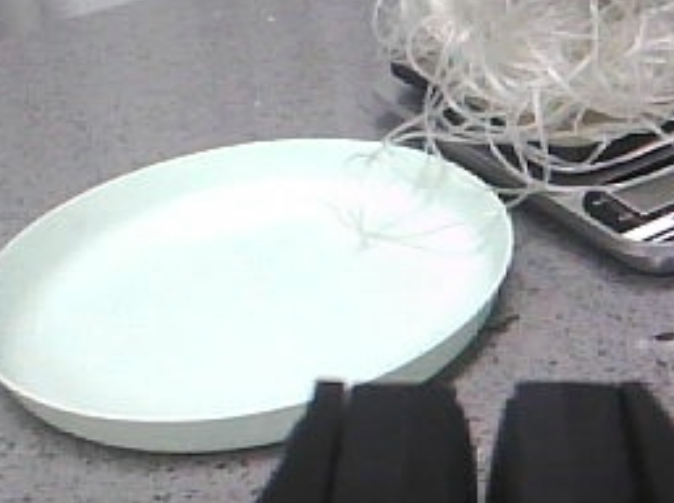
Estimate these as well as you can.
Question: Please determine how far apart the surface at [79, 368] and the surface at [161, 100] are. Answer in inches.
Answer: 9.8 inches

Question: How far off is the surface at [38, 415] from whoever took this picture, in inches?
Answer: 16.8 inches

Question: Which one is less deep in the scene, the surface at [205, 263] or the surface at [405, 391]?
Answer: the surface at [405, 391]

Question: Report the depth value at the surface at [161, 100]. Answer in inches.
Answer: 25.9 inches

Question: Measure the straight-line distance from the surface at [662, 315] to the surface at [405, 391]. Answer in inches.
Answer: 12.8 inches

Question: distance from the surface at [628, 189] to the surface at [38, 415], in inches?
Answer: 8.4 inches

